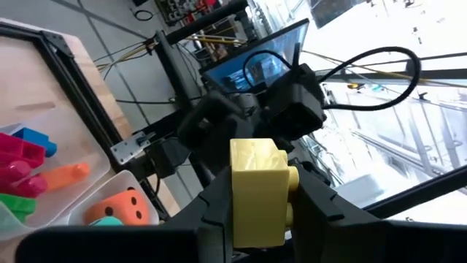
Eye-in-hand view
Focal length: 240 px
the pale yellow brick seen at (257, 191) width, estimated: 2 cm.
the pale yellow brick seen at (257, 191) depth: 8 cm.
